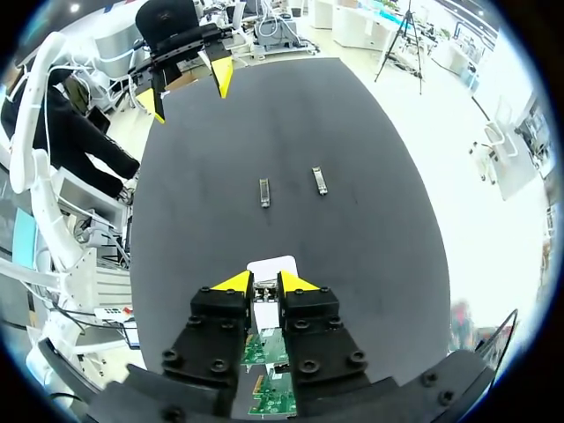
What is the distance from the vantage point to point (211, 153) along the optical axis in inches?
15.47

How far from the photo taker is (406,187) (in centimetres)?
30.6

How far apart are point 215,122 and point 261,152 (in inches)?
6.65

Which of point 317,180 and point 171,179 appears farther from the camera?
point 171,179

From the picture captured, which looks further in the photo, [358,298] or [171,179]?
[171,179]

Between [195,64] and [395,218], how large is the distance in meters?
3.082

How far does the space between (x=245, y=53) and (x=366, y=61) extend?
164.2 centimetres

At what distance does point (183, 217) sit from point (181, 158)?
0.504ft

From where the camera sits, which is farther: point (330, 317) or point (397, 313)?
point (397, 313)

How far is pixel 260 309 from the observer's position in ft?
0.871

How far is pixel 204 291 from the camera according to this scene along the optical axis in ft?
0.281

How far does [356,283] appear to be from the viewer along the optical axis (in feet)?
0.866

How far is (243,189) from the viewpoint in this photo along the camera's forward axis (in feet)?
1.149

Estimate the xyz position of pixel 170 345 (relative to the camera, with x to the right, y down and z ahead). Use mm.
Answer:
(-202, 281, 253)

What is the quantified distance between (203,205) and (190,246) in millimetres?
83

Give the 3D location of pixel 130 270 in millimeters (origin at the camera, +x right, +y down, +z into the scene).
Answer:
(-321, 149, 318)

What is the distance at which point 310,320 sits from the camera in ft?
0.249

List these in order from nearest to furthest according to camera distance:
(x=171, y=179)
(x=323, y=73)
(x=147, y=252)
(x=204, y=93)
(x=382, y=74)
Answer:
(x=147, y=252)
(x=171, y=179)
(x=323, y=73)
(x=204, y=93)
(x=382, y=74)

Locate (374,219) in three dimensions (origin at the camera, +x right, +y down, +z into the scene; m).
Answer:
(0.183, 0.026, 0.296)

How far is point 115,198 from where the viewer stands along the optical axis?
1.183m

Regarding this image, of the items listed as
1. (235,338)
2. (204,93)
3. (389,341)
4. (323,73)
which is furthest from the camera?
(204,93)

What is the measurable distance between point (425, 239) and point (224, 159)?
44.6 cm

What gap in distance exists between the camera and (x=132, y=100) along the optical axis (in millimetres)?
1935
